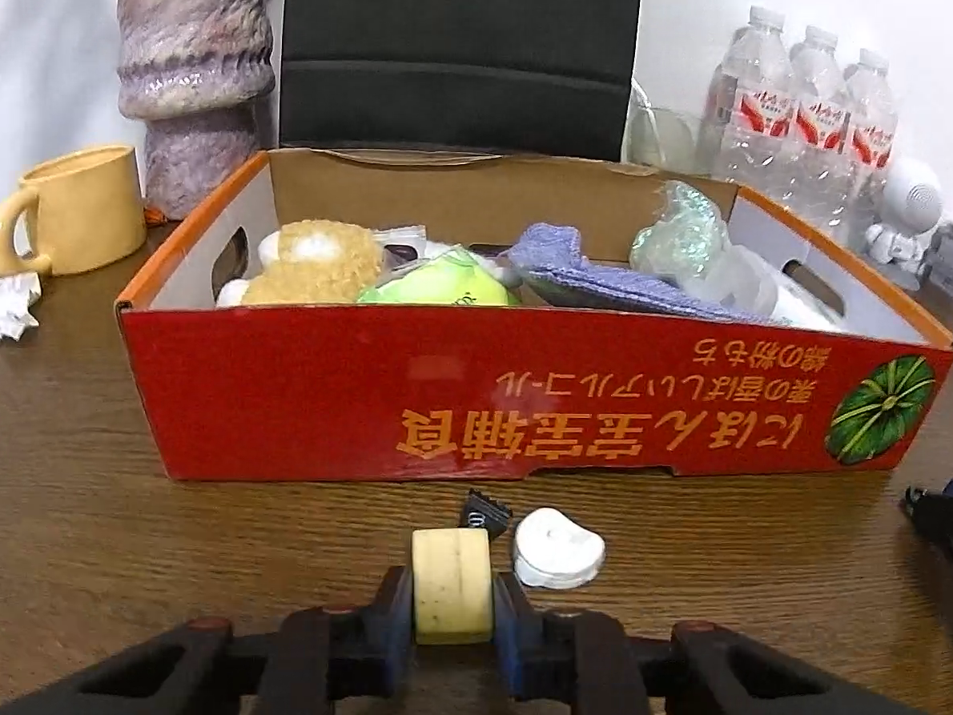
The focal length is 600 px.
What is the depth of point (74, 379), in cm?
25.6
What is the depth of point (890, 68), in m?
0.404
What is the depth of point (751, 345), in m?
0.181
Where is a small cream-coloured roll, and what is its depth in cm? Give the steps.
Position in the image: (450, 584)
Edge pixels: (449, 529), (454, 645)
Size in the image = sqrt((454 - 449)**2 + (645 - 529)**2) = 116 px
Actual size ~ 2.9 cm
Depth = focal length * actual size / size in the image = 600 * 2.9 / 116 = 15.0 cm
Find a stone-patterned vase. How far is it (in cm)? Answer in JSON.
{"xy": [194, 54], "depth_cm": 34.5}
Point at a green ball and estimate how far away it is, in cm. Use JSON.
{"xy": [434, 284], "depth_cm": 21.9}
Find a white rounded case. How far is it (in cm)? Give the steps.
Position in the image: (556, 548)
Edge pixels: (513, 544), (605, 555)
Size in the image = sqrt((605 - 513)**2 + (555 - 544)**2) = 93 px
Actual size ~ 2.9 cm
Depth = focal length * actual size / size in the image = 600 * 2.9 / 93 = 18.7 cm
